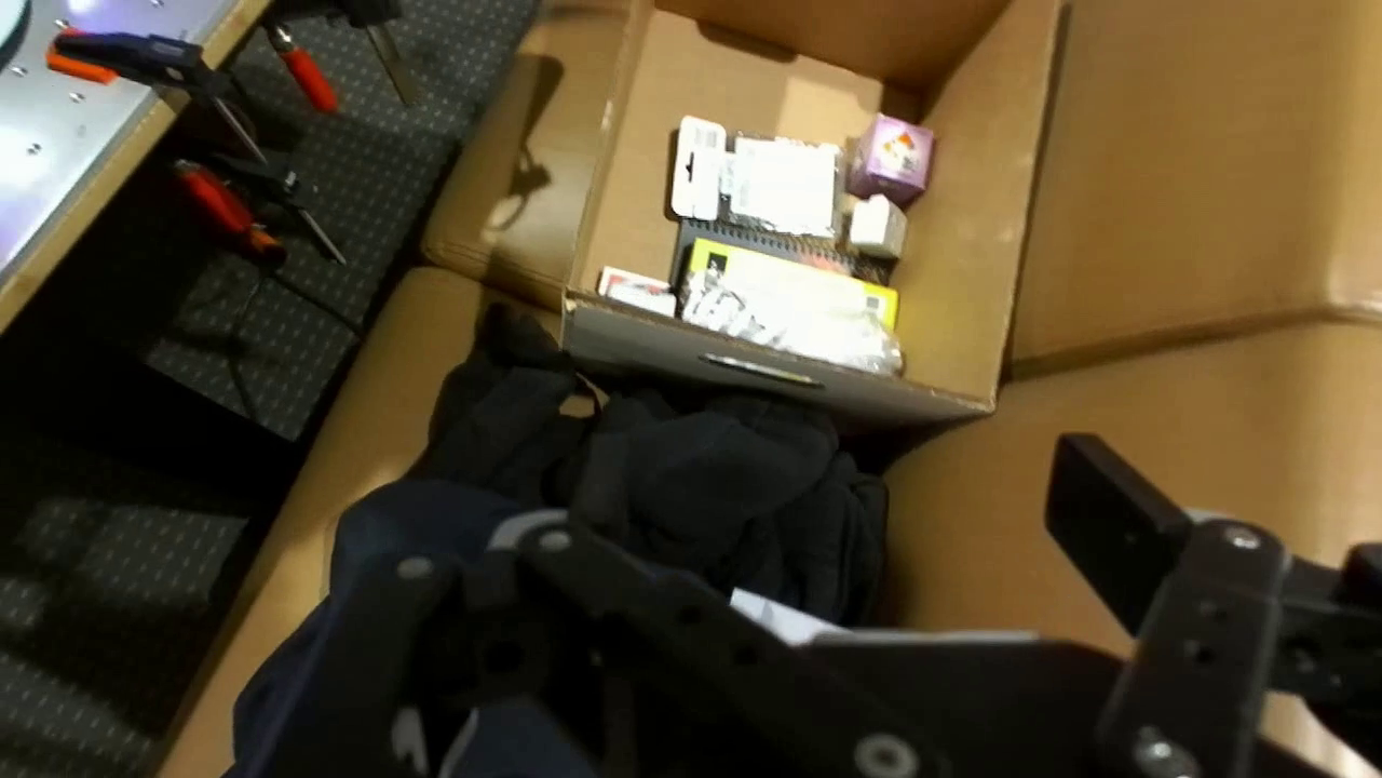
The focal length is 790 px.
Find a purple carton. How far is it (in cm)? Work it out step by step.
Pixel: (890, 165)
Opposite edges: (855, 151), (929, 170)
Apparent size = √((929 − 855)² + (170 − 151)²) = 76 px
True size ≈ 7.4 cm
Distance from the camera = focal length × true size / apparent size = 790 × 7.4 / 76 = 76.9 cm
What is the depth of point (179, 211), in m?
1.291
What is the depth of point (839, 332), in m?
0.727
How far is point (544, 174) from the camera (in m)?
0.825
